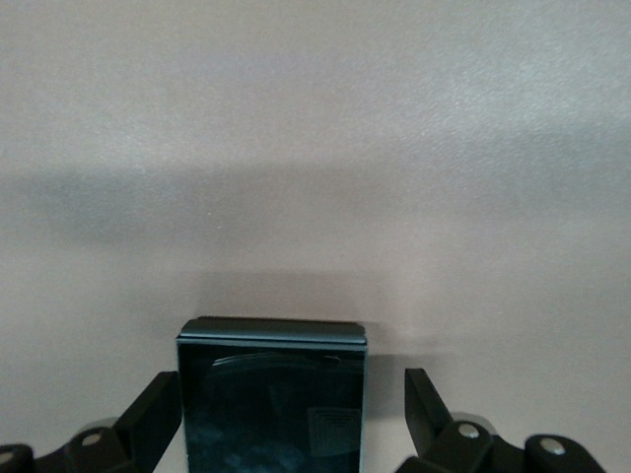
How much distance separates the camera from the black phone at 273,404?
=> Approx. 146 mm.
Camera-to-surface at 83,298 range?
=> Approx. 157 mm.
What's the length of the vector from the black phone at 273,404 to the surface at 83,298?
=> Approx. 90 mm.
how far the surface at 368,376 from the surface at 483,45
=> Approx. 131 mm.
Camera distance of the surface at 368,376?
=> Approx. 157 mm.
